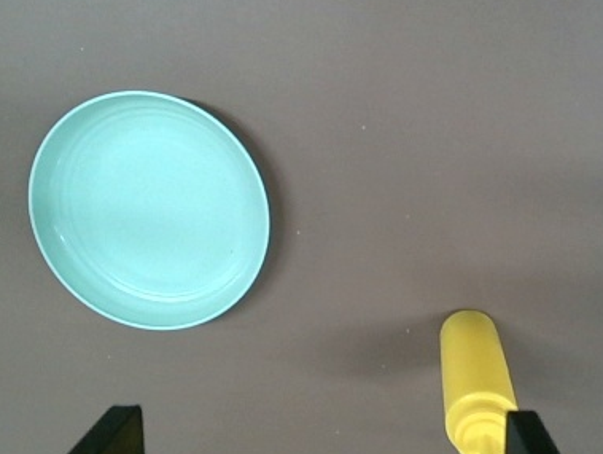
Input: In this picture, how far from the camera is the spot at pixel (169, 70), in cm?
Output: 50 cm
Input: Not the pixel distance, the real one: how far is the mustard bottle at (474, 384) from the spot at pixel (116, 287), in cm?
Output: 32 cm
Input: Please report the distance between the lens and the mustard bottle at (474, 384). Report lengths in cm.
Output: 37 cm
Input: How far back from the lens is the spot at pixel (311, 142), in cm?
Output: 49 cm
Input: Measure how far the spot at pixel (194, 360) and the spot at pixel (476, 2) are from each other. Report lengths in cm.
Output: 38 cm
